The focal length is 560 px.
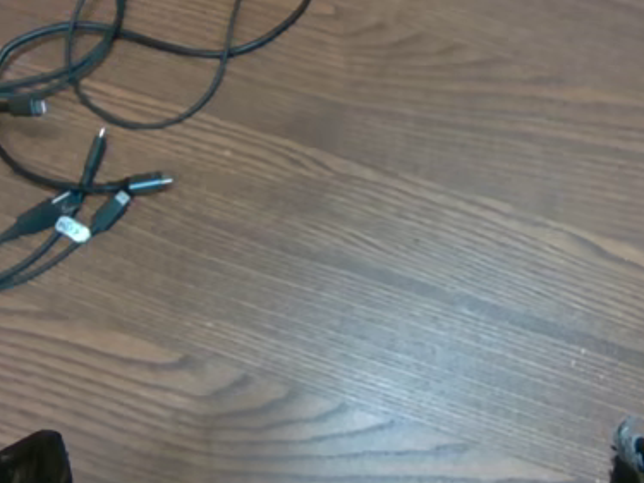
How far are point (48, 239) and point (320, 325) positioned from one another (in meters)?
0.182

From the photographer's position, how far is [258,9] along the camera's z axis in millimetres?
434

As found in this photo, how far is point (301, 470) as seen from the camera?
12.80 inches

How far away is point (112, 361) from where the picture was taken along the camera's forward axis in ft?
1.119

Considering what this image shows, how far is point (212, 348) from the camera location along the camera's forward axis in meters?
0.347

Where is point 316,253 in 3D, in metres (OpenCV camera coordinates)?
(-0.003, 0.008, 0.371)

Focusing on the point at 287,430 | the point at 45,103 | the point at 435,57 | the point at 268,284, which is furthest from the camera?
the point at 435,57

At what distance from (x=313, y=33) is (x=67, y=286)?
251 mm

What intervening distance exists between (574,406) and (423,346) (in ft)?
0.340

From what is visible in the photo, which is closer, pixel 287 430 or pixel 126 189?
pixel 287 430

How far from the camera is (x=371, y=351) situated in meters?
0.351

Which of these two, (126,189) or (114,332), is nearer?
(114,332)

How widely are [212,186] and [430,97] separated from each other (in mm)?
172

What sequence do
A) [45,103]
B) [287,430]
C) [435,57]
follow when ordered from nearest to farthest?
1. [287,430]
2. [45,103]
3. [435,57]

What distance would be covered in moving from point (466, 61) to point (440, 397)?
0.253 m

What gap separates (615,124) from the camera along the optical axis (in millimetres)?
415

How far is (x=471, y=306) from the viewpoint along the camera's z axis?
36.3cm

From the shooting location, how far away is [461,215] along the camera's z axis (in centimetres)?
38.4

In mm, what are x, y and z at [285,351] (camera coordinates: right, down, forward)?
(-22, 69, 348)

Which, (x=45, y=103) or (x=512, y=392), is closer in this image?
(x=512, y=392)

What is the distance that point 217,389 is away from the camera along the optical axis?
1.110 feet

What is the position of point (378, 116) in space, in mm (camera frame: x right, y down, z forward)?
(41, -91, 408)

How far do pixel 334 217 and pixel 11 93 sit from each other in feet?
0.791
